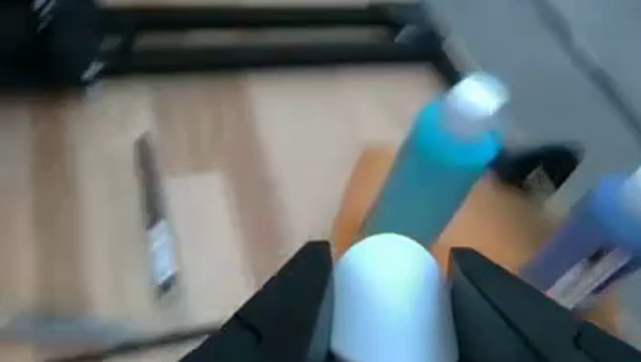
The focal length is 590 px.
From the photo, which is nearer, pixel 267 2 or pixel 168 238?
pixel 168 238

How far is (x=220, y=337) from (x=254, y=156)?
0.402 metres

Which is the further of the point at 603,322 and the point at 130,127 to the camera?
the point at 130,127

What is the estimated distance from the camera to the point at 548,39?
2252 millimetres

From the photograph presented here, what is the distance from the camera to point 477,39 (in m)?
2.141

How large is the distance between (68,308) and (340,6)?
37.6cm

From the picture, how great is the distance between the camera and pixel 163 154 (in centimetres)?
45.3

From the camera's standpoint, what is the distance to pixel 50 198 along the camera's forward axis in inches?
16.20

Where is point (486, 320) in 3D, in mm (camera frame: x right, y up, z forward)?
(22, -19, 79)

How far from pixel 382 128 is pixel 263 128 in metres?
0.105

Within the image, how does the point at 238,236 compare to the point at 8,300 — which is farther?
the point at 238,236

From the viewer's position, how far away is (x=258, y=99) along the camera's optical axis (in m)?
0.509

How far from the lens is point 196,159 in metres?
0.455

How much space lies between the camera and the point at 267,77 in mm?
527

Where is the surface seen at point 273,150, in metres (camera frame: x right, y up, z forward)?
(-0.038, 0.024, 0.477)

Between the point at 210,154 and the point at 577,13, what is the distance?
2.367 metres

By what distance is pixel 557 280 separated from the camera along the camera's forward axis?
357mm

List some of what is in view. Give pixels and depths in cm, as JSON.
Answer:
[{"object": "blue-purple bottle", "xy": [607, 225], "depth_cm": 31.6}, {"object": "teal bottle", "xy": [437, 170], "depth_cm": 32.6}]
